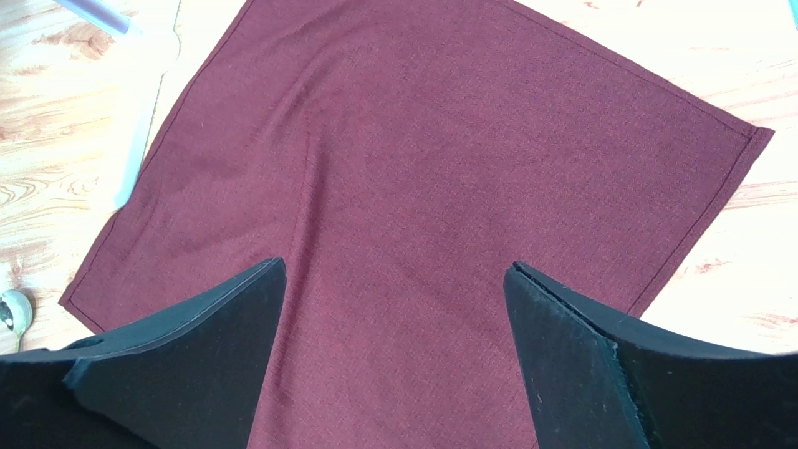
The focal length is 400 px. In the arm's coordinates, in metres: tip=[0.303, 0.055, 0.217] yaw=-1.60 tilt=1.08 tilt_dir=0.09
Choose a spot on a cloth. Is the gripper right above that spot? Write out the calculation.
Cloth: at (411, 142)
Spot straight below the gripper: (445, 285)
Offset right in the picture: about -0.027 m
Offset up in the picture: about 0.128 m
Picture right, in the arm's axes = (cos(yaw), sin(yaw)) = (cos(-1.60), sin(-1.60)) = (-0.029, -1.000)
Picture up, in the arm's axes = (-sin(yaw), cos(yaw)) = (1.000, -0.029)
Move = offset right * picture right + offset up * picture up = -0.027 * (-0.029, -1.000) + 0.128 * (1.000, -0.029) = (0.129, 0.023) m
Target = tip + move = (0.303, 0.055) + (0.129, 0.023) = (0.432, 0.078) m
Length of the move = sqrt(0.129^2 + 0.023^2) = 0.131 m
Lined up (within 0.02 m)? 0.131 >= 0.02, so no
